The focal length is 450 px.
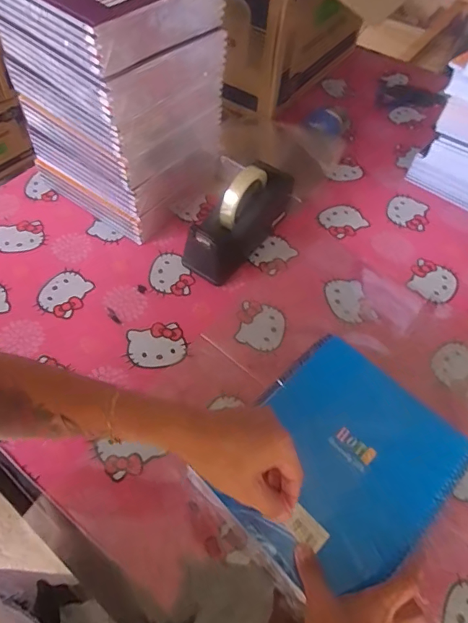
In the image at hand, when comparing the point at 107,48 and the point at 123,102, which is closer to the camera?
the point at 107,48

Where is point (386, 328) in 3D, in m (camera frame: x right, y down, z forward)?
(0.225, 0.024, 0.693)

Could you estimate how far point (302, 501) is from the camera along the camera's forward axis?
1.625 feet

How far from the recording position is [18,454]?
0.545 m

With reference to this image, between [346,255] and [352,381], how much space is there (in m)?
0.276

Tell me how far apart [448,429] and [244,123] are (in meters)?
0.721

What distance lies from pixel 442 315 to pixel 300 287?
215mm

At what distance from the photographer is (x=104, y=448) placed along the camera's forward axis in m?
0.559

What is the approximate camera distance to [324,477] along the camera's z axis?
51.0 cm

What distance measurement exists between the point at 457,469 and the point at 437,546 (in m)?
0.091

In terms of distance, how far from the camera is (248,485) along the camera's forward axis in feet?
1.254

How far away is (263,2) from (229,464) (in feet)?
2.604

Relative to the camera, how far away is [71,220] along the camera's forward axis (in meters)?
0.769

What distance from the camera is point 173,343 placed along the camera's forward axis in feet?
2.127

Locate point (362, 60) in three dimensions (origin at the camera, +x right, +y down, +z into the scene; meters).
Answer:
(0.334, -0.655, 1.166)

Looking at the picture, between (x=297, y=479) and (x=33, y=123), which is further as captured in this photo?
(x=33, y=123)

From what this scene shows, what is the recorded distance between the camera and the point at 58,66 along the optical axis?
54.8cm

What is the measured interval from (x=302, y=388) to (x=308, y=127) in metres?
0.567

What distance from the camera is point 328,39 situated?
989 millimetres

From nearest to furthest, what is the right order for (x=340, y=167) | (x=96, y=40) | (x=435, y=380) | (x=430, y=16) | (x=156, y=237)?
(x=96, y=40) < (x=435, y=380) < (x=156, y=237) < (x=340, y=167) < (x=430, y=16)

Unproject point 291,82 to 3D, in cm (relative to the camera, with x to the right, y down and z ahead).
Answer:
(12.2, -48.9, 94.6)

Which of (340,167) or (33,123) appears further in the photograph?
(340,167)

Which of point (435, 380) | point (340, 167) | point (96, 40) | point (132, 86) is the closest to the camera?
point (96, 40)
